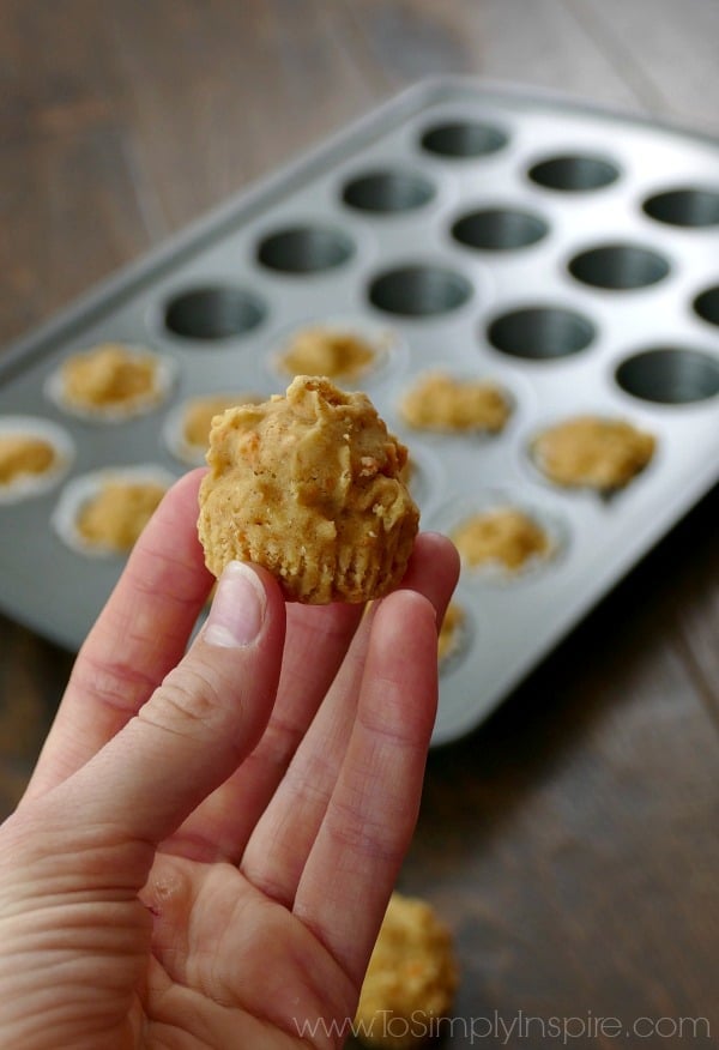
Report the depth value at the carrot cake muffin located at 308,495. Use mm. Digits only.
428
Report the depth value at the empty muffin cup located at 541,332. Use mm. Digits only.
737
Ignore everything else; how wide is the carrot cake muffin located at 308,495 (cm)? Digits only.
4.9
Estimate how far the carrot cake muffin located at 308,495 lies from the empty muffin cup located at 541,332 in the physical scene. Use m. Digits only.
0.326
